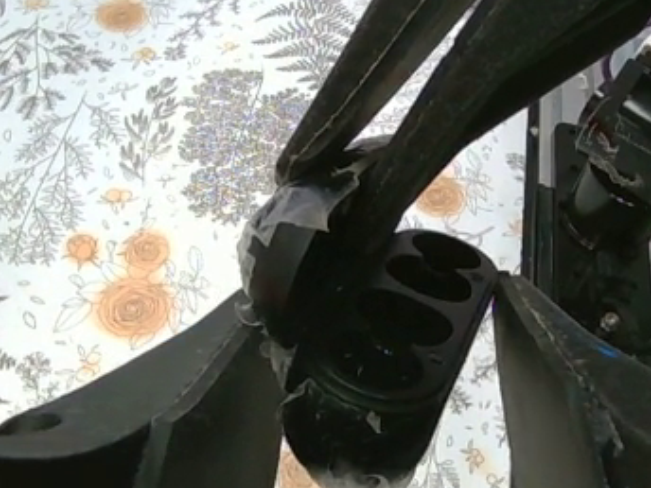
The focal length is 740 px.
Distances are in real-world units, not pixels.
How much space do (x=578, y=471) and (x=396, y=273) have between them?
60 mm

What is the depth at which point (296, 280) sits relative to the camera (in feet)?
0.35

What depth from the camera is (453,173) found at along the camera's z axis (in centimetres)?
54.9

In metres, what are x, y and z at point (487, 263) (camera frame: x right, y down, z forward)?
(0.032, 0.004, 0.143)

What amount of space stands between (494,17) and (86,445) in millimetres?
74

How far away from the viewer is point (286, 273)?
0.345ft

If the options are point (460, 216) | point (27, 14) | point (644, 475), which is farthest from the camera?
point (27, 14)

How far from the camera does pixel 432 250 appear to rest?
0.458 feet

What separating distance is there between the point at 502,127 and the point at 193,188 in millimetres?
246

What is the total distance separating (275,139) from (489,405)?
247 mm

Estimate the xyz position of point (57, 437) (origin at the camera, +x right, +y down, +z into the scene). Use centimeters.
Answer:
(-2.4, 1.7, 7.1)

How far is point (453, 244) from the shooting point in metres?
0.14

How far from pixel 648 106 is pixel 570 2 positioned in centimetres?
34.1

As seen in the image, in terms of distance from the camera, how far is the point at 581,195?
486mm

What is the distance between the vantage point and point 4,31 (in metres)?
0.60

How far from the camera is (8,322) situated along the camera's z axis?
449mm

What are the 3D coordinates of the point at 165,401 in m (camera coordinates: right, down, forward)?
(-0.017, 0.017, 0.085)

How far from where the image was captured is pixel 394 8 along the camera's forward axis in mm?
106

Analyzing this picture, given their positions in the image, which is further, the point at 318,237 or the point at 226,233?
the point at 226,233

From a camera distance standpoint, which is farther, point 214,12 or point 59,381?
point 214,12

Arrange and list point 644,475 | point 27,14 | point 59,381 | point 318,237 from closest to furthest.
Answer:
point 644,475, point 318,237, point 59,381, point 27,14
